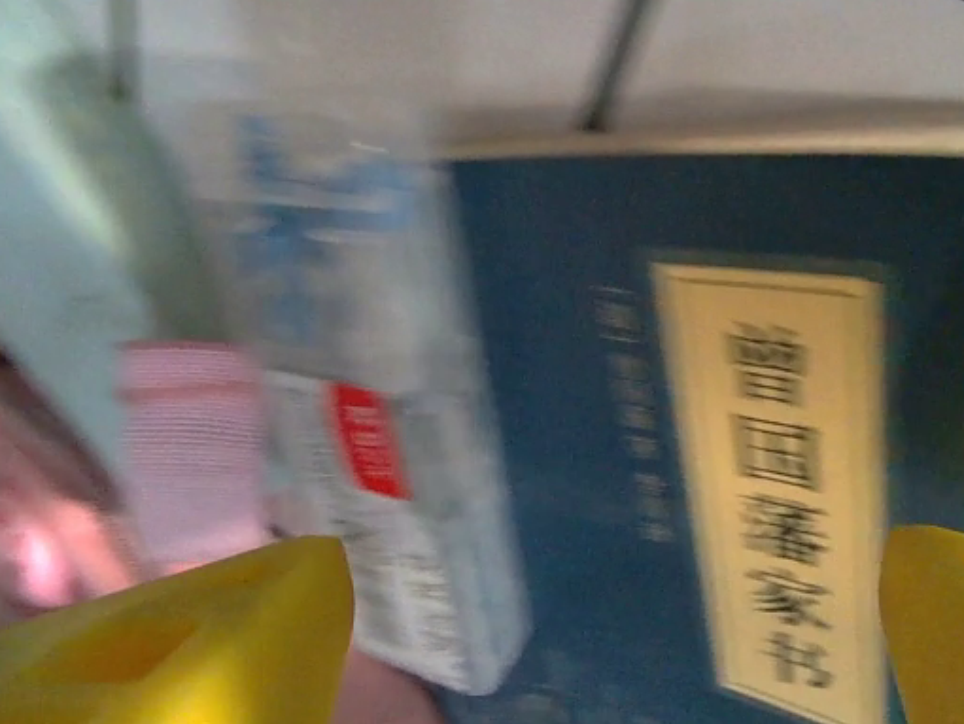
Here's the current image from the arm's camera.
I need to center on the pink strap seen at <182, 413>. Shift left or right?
Going by the photo, left.
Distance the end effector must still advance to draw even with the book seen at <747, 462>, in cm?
Around 2.5 centimeters forward.
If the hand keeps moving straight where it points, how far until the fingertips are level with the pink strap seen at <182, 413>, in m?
0.050 meters from the fingertips.
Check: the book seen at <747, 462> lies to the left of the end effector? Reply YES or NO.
NO
